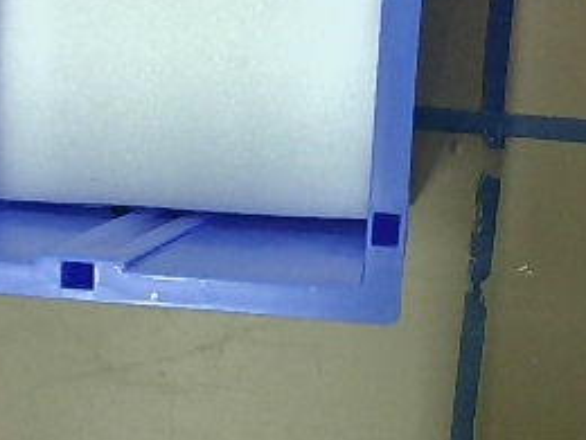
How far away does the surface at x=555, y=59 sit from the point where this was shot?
17.2 in

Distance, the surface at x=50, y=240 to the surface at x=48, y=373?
4.9 in

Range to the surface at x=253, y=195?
16.7 in

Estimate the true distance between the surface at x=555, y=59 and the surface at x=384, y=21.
5.9 in

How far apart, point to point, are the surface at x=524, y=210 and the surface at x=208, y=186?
5.3 in

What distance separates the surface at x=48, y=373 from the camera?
18.9 in

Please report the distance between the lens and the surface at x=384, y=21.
12.3 in

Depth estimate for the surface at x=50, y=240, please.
14.7 in

